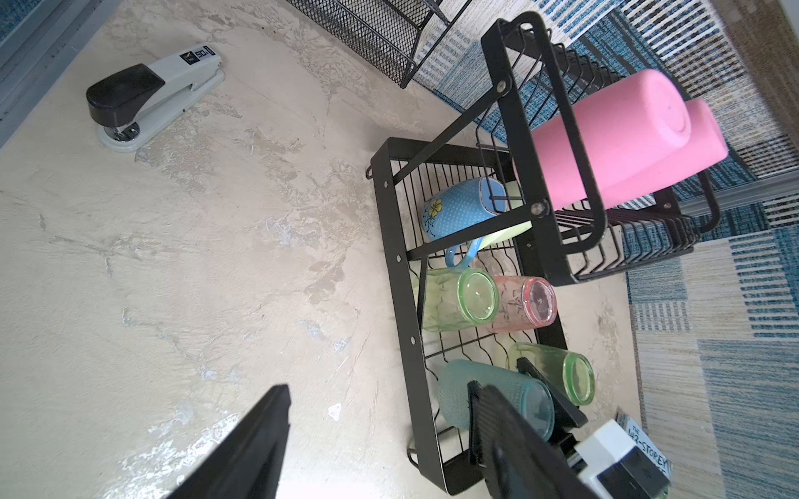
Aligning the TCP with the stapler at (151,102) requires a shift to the left.
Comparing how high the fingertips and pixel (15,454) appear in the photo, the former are higher.
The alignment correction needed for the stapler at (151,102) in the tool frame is 24 centimeters left and 8 centimeters up.
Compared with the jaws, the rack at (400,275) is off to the right.
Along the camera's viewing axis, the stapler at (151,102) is 28 centimeters out.
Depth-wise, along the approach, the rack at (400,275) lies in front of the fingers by 25 centimeters.
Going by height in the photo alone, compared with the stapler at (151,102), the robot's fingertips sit lower.
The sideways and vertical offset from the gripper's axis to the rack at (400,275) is 2 centimeters right and 11 centimeters down.
